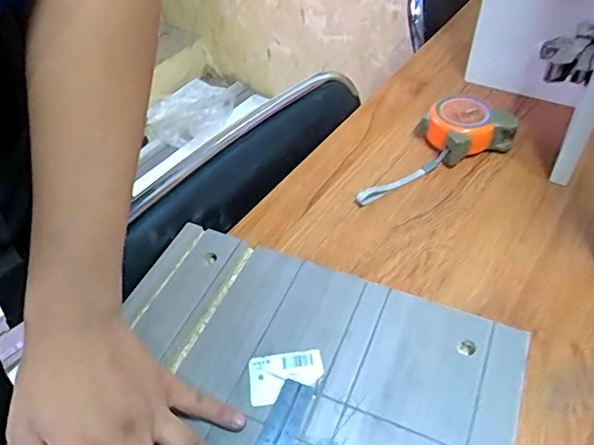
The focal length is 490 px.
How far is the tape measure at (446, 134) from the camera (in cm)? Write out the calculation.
Endpoints: (355, 196), (514, 135)
True size ≈ 19.7 cm
Size in the image = √((514 - 355)² + (196 - 135)²) = 170 px
Distance = focal length · true size / size in the image = 490 · 19.7 / 170 = 56.8 cm
